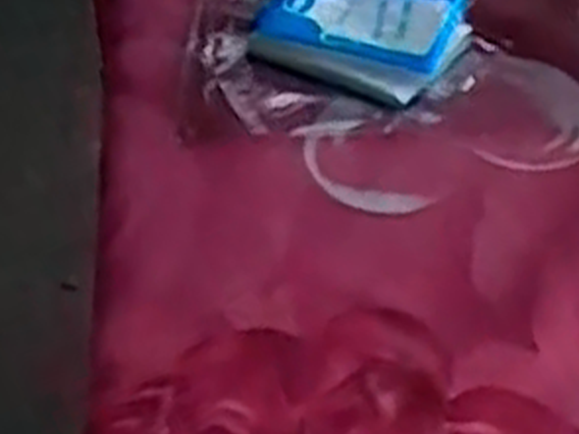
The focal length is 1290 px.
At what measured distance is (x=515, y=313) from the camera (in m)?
0.48

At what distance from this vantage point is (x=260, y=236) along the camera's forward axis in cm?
52.2

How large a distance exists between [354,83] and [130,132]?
103 mm

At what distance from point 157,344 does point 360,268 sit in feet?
0.27

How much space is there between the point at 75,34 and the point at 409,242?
115.7cm

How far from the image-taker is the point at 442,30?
587 millimetres

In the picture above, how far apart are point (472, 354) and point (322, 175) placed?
0.11m

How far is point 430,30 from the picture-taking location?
587 mm

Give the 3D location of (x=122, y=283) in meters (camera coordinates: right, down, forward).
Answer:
(-0.066, 0.026, 0.519)

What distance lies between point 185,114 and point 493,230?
15.4cm

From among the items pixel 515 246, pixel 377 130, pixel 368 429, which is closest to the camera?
pixel 368 429

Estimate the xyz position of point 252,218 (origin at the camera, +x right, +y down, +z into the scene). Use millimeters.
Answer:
(-15, 1, 530)

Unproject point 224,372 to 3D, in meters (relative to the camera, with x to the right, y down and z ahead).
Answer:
(-0.024, 0.057, 0.482)

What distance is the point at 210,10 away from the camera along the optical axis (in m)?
0.61

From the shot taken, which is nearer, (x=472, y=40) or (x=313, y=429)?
(x=313, y=429)

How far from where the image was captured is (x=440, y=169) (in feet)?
1.77

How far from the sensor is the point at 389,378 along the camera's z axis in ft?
1.52

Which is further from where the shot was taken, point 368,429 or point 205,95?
point 205,95

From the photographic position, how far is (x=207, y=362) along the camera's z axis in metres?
0.49

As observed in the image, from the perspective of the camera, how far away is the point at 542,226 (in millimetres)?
512

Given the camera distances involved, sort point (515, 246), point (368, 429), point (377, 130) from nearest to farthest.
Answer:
1. point (368, 429)
2. point (515, 246)
3. point (377, 130)

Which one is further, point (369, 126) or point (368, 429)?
point (369, 126)

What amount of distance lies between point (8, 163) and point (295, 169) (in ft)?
4.07
